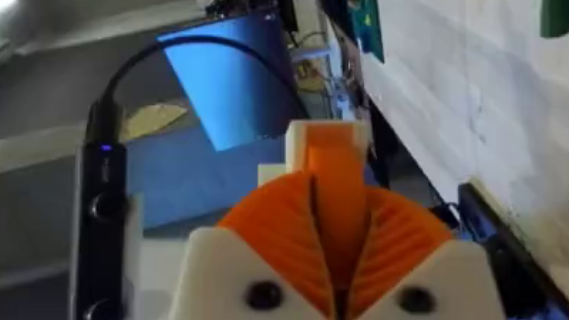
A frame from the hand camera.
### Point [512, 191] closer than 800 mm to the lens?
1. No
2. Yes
2

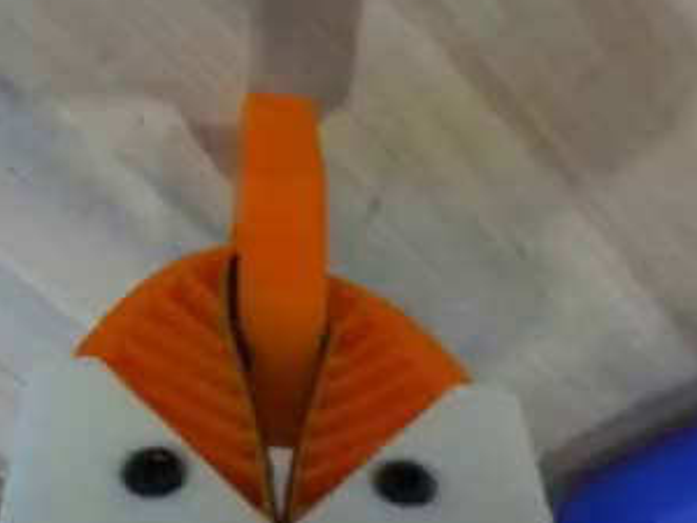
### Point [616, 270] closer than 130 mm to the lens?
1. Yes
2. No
2

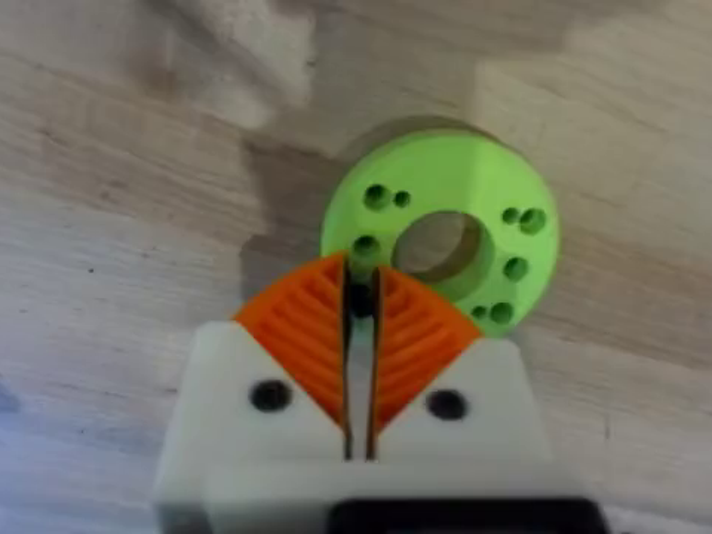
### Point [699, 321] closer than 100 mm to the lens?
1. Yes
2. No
2

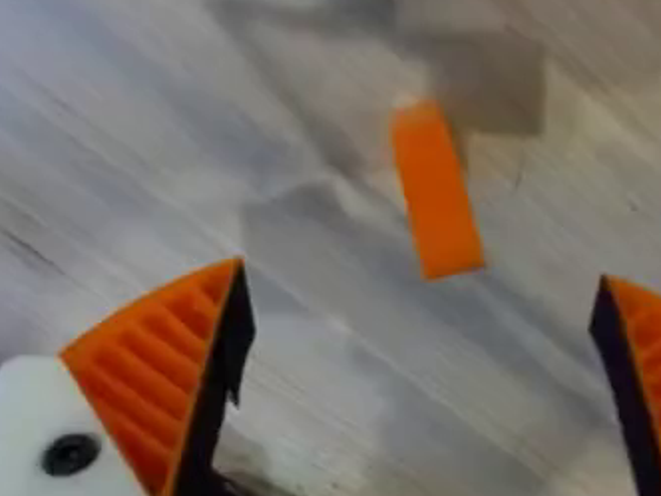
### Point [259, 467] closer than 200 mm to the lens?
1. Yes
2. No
2

